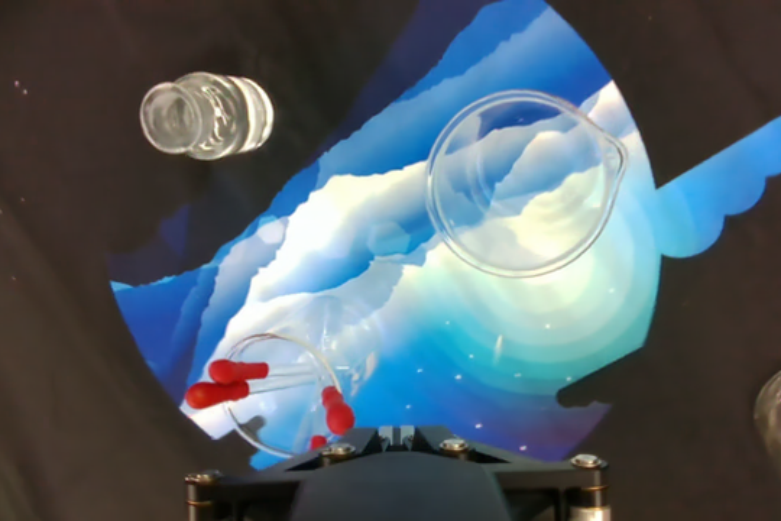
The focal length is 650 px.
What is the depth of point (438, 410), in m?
0.426
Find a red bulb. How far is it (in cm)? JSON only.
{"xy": [204, 395], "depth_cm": 33.9}
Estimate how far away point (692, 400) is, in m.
0.380
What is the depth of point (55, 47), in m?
0.430
